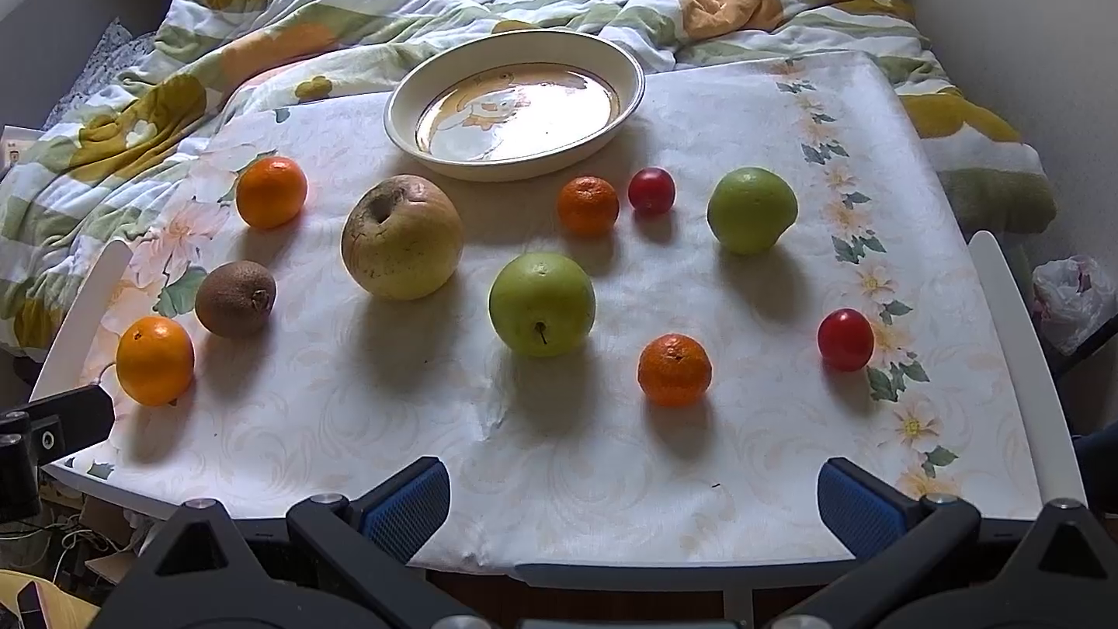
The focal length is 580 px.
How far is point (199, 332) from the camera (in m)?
0.314
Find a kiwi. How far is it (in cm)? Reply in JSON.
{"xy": [234, 299], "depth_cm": 28.5}
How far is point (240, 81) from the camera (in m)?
0.819
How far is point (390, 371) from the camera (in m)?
0.299
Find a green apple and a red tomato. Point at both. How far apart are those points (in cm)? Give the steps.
Green apple: pixel (541, 302), depth ~ 27.6 cm
Red tomato: pixel (847, 341), depth ~ 28.3 cm
Offset across the image ~ 15.5 cm
Depth offset = 28.3 - 27.6 = 0.7 cm
Total distance = sqrt(offset across the image**2 + depth offset**2) = sqrt(15.5**2 + 0.7**2) = 15.5 cm
